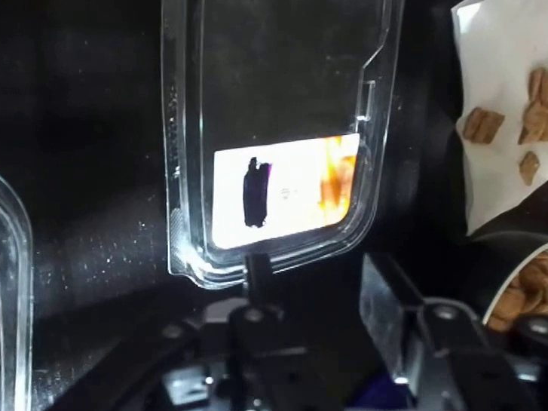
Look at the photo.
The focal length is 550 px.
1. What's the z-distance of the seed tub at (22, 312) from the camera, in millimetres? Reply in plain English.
About 160 millimetres from the camera.
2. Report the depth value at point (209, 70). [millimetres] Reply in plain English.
Roughly 250 millimetres from the viewpoint.
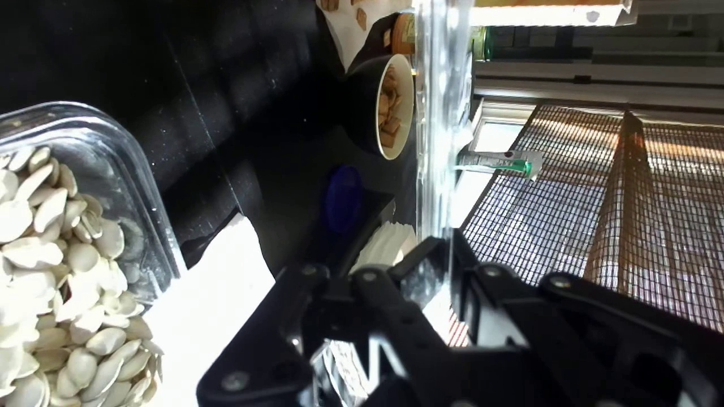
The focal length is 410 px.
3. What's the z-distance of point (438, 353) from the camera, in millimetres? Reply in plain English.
About 85 millimetres from the camera.
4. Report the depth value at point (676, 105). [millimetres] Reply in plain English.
Roughly 2208 millimetres from the viewpoint.
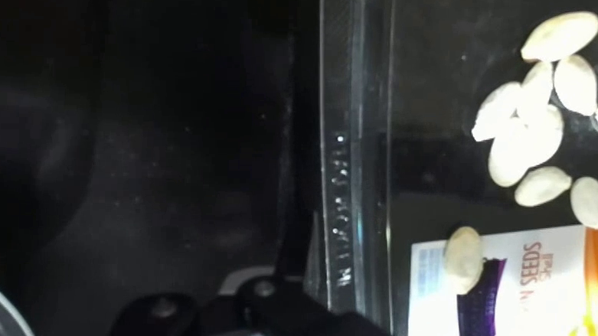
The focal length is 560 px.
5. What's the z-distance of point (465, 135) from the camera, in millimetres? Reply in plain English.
About 172 millimetres from the camera.
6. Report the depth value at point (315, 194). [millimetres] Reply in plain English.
Roughly 168 millimetres from the viewpoint.
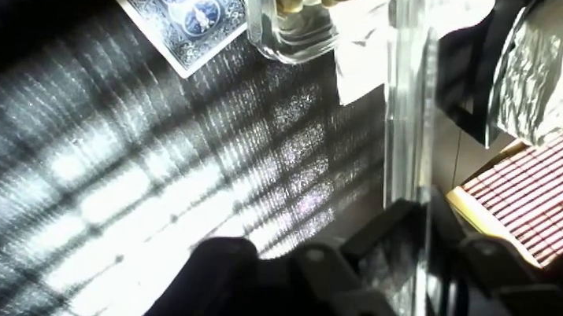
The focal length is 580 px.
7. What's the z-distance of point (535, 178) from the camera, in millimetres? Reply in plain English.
About 1555 millimetres from the camera.
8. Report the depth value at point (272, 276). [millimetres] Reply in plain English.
Roughly 116 millimetres from the viewpoint.
